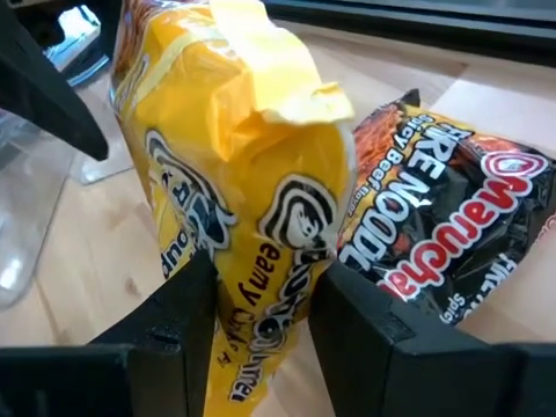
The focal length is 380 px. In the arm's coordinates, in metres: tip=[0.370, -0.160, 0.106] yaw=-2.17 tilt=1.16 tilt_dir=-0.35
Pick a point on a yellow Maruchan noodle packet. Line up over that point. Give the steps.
Yellow Maruchan noodle packet: pixel (231, 114)
Spot straight below the gripper: (269, 273)
Gap right in the image ≈ 0.015 m (measured in the arm's xy plane; from this camera angle, the point appears left of the landing spot)
Gap up in the image ≈ 0.003 m
Image right, in the arm's axes = (cos(yaw), sin(yaw)) = (cos(-2.17), sin(-2.17)) = (-0.564, -0.826)
Image up, in the arm's axes = (-sin(yaw), cos(yaw)) = (0.826, -0.564)
Move = gap right · image right + gap up · image up = 0.015 · (-0.564, -0.826) + 0.003 · (0.826, -0.564) = (-0.006, -0.014) m
New position = tip + move = (0.370, -0.160) + (-0.006, -0.014) = (0.364, -0.174) m
Distance to move = √((-0.006)² + (-0.014)²) = 0.015 m
Already lined up (within 0.02 m)? 0.015 < 0.02, so yes
